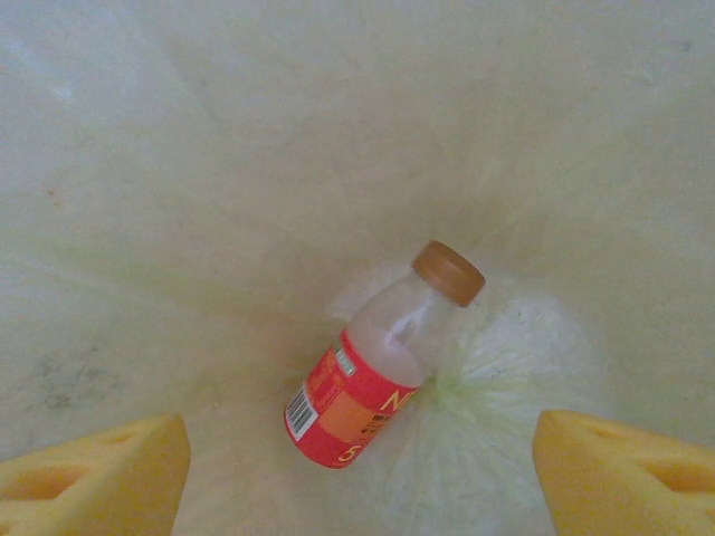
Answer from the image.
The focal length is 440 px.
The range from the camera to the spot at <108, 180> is 39.4 cm.
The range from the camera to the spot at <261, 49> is 32.5 cm.
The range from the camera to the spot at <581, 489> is 7.5 cm.
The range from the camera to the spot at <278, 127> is 37.5 cm.
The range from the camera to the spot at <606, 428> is 8.1 cm.
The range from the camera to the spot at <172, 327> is 36.2 cm.
